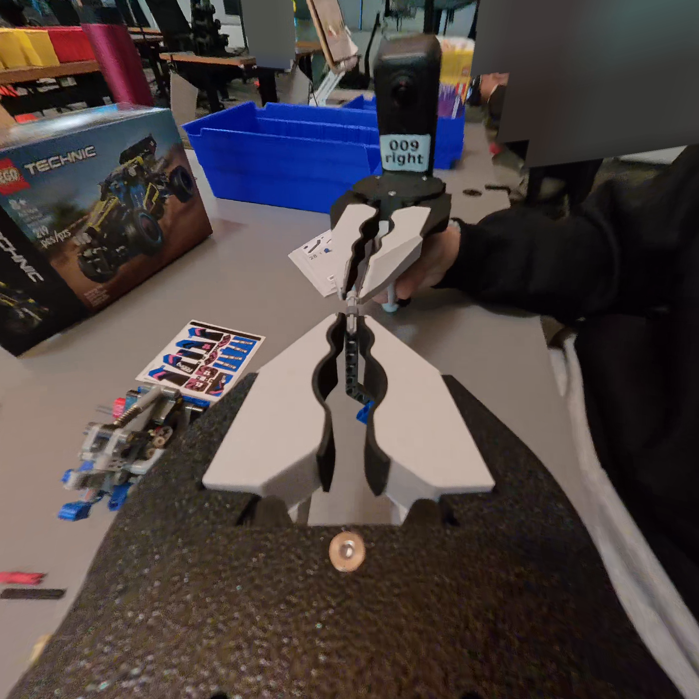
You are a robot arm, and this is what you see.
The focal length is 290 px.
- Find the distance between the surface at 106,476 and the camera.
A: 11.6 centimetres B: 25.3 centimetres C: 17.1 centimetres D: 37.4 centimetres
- C: 17.1 centimetres
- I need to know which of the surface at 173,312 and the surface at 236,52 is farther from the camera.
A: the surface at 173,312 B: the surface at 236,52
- B: the surface at 236,52
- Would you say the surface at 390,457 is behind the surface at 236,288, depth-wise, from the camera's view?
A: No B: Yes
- A: No
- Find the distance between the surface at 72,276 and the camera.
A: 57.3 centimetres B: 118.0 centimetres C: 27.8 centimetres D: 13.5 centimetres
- C: 27.8 centimetres
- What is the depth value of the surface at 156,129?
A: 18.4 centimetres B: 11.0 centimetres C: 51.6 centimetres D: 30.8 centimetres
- D: 30.8 centimetres
